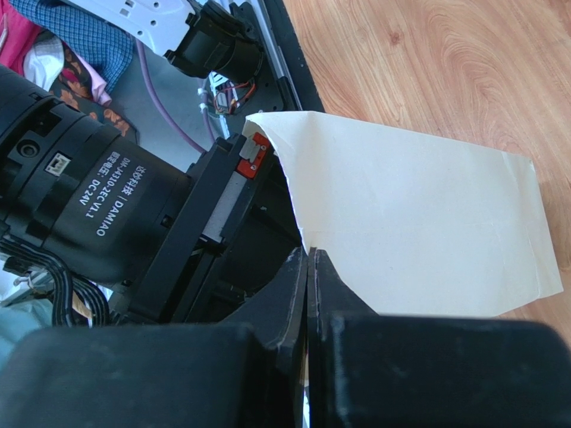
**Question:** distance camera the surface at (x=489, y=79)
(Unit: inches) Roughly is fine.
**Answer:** About 15 inches.

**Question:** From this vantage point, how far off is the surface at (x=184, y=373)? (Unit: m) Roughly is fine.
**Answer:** About 0.03 meters.

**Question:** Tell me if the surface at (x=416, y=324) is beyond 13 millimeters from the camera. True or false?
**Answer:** True.

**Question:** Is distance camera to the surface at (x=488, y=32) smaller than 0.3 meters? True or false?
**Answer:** False.

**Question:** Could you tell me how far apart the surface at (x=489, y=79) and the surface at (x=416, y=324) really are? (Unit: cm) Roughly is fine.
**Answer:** About 43 centimeters.

